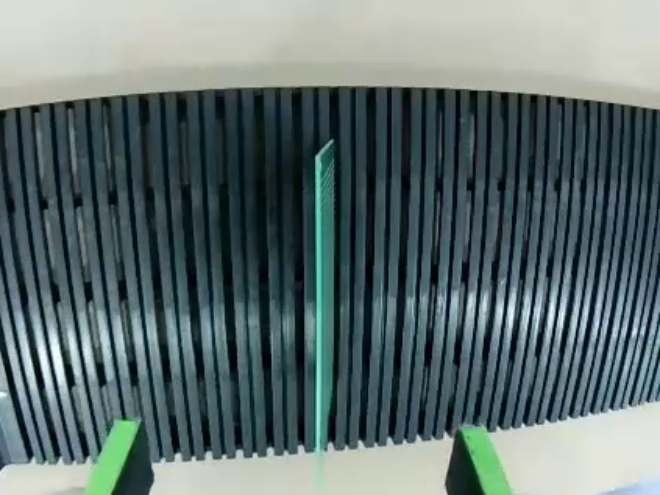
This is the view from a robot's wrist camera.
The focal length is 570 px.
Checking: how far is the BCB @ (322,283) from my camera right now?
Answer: 24.2 cm
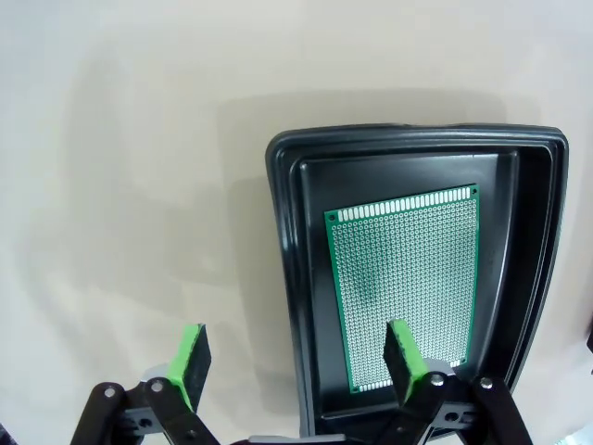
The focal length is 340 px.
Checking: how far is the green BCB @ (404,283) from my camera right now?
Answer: 16.7 cm
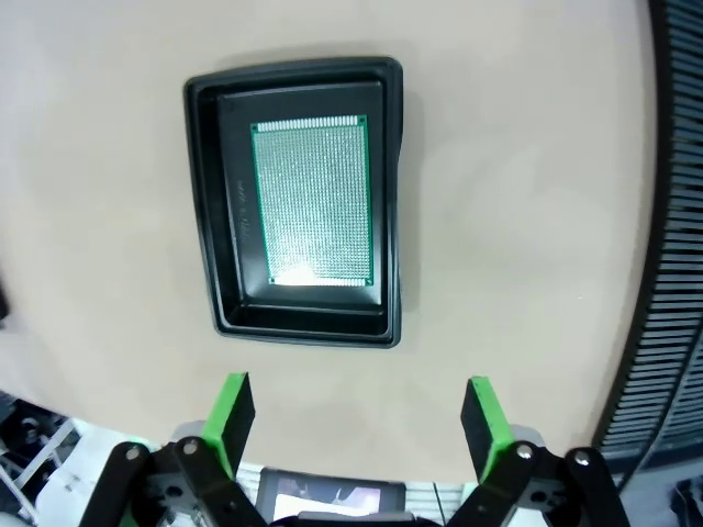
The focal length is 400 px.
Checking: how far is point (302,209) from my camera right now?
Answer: 26.9 cm
